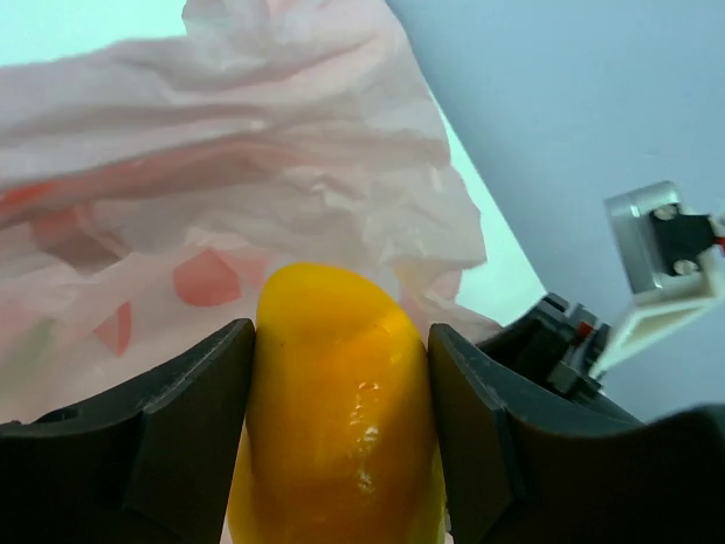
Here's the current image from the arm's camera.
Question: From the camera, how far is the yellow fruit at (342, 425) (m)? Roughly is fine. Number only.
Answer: 0.12

